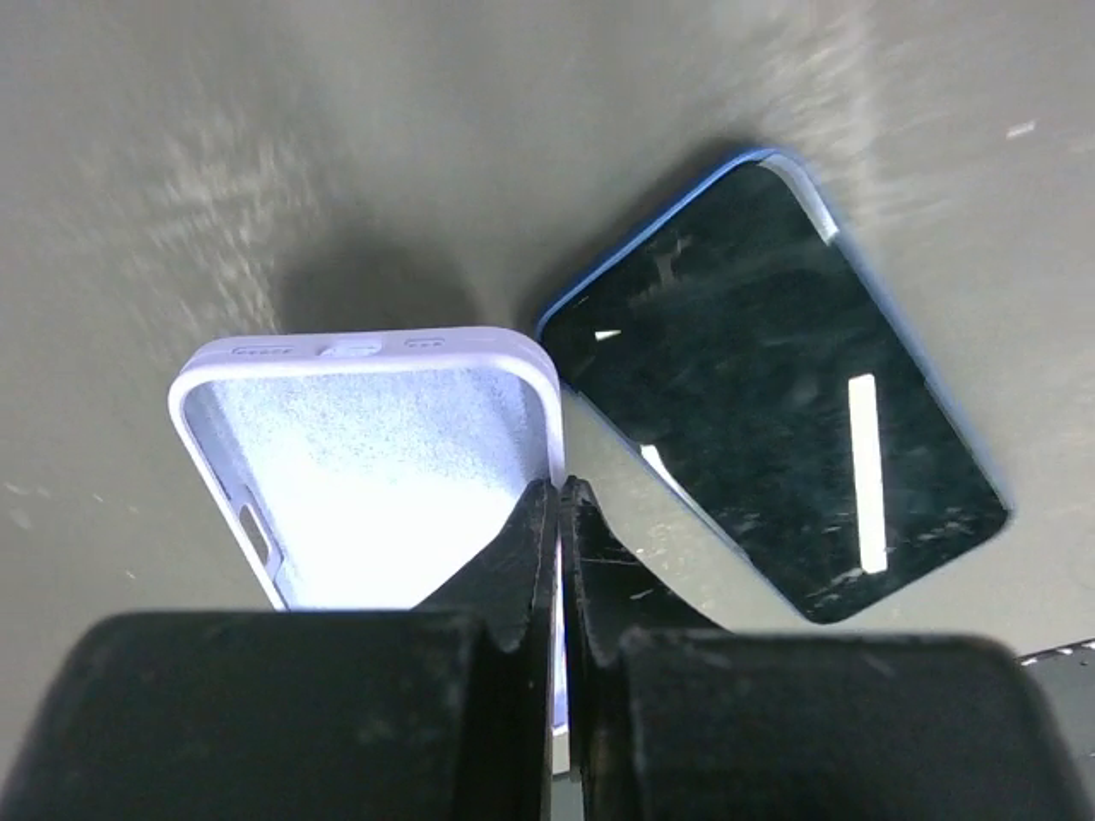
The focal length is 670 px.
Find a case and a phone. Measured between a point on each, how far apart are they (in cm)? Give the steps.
Case: at (401, 437), depth ~ 15.0 cm
Phone: at (736, 342), depth ~ 15.8 cm
Difference across the image ~ 8.0 cm
Depth difference = 15.8 - 15.0 = 0.8 cm
Straight-line distance = sqrt(difference across the image**2 + depth difference**2) = sqrt(8.0**2 + 0.8**2) = 8.0 cm
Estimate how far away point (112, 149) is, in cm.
13.7
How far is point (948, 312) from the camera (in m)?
0.167
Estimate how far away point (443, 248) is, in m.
0.152
